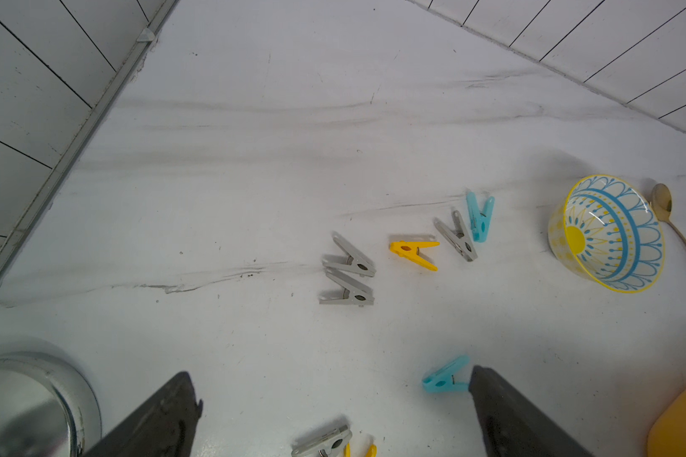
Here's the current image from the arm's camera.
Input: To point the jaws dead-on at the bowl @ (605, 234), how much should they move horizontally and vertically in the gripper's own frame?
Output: Right 340 mm and down 80 mm
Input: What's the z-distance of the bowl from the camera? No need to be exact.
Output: 342 mm
